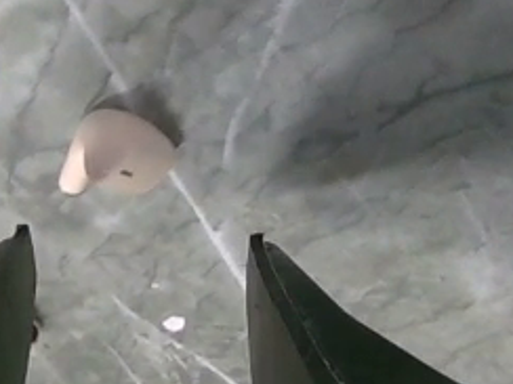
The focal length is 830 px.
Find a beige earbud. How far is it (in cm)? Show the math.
Pixel: (122, 154)
Endpoints: (70, 152), (173, 152)
Span in the image = 173 − 70 = 103 px
Actual span ≈ 2.1 cm
Distance from the camera = focal length × actual span ÷ span in the image = 830 × 2.1 ÷ 103 = 16.9 cm
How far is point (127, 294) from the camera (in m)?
0.20
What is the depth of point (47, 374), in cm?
25.3
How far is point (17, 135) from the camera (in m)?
0.17
